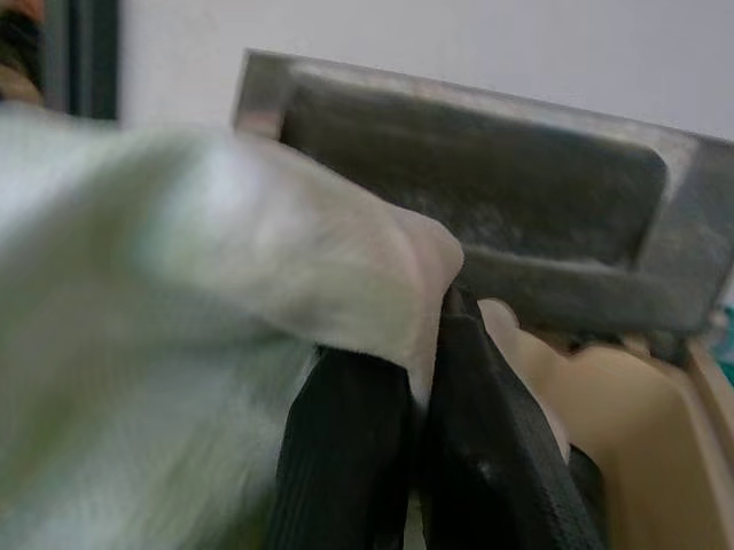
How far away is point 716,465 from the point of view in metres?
0.26

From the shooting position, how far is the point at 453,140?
0.36 meters

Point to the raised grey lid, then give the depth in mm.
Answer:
(482,229), 356 mm

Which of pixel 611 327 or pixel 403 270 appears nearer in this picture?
pixel 403 270

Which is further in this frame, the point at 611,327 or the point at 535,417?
the point at 611,327

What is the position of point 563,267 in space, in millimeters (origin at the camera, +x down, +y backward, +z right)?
(-1, -331, 141)

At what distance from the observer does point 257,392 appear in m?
0.07

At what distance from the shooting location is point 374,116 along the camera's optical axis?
381 millimetres

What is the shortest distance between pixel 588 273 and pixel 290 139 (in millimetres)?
265

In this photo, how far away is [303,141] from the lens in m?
0.41

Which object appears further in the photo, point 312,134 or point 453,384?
point 312,134

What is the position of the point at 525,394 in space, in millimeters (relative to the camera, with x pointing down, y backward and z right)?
(16, -61, 21)

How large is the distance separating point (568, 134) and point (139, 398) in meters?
0.33

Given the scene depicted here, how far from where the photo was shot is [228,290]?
0.06 metres

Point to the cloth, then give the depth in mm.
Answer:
[173, 345], 68 mm

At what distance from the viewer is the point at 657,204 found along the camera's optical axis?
0.986 ft

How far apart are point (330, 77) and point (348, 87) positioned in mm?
18

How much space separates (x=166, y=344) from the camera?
68mm

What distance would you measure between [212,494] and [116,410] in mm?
19
